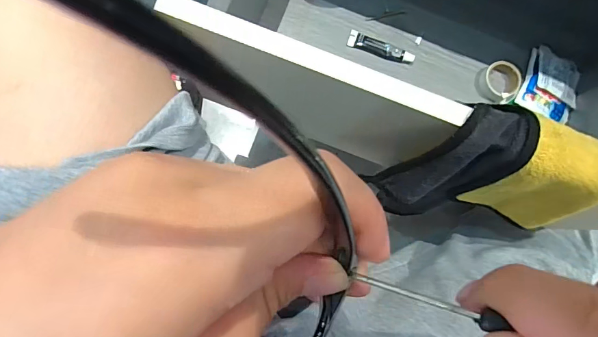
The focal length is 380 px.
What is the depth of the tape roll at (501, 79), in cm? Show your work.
Edges: (474, 81), (522, 81)
True size ≈ 6.2 cm
Apparent size = 522 − 474 = 48 px
Distance = focal length × true size ÷ apparent size = 380 × 6.2 ÷ 48 = 49.1 cm
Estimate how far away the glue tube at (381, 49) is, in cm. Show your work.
Edges: (348, 37), (414, 60)
True size ≈ 9.0 cm
Apparent size = √((414 − 348)² + (60 − 37)²) = 70 px
Distance = focal length × true size ÷ apparent size = 380 × 9.0 ÷ 70 = 48.9 cm
